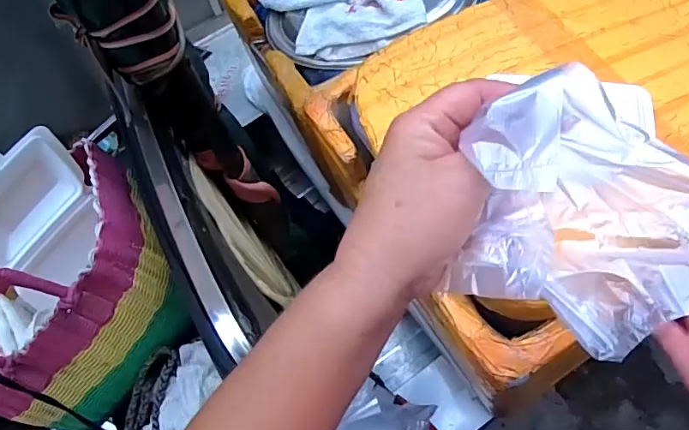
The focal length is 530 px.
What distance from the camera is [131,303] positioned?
58.9 cm

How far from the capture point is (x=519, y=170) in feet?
0.730

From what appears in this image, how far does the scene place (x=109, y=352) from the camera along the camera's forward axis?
59.6 centimetres

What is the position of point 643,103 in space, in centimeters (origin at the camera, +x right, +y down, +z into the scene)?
(27.5, -12.2, 44.7)

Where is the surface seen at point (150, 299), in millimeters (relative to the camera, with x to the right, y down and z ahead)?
(-242, 86, 614)

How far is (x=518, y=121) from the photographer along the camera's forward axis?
0.723ft

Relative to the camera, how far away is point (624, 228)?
234 millimetres

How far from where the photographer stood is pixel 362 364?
0.275 metres

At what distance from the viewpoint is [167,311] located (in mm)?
640

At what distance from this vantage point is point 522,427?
1205 mm

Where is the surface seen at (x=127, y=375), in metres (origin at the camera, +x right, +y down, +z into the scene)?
(-0.304, 0.186, 0.644)

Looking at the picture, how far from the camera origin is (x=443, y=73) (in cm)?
58.1
